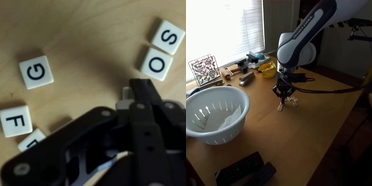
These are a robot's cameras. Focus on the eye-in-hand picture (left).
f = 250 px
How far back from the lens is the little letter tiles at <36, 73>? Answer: 16.4 centimeters
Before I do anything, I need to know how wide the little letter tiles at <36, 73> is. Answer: 1.9 centimeters
